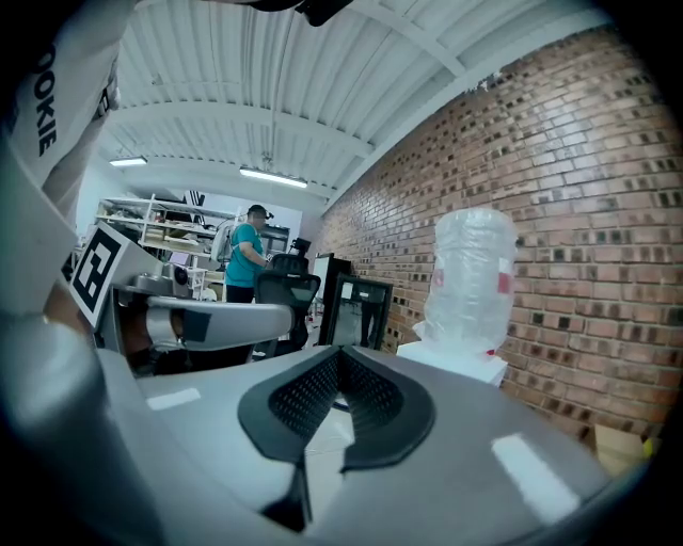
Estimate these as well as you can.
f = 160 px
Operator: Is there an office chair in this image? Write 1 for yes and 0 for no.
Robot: 1
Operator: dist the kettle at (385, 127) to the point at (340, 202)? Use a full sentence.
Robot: I don't see any kettle in this image.
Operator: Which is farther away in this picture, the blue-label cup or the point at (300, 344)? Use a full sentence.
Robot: I can't tell, because I don't see any blue-label cup.
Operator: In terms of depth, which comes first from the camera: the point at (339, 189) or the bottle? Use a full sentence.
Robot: In the depth comparison of the point at (339, 189) and the bottle, the closer one is the bottle.
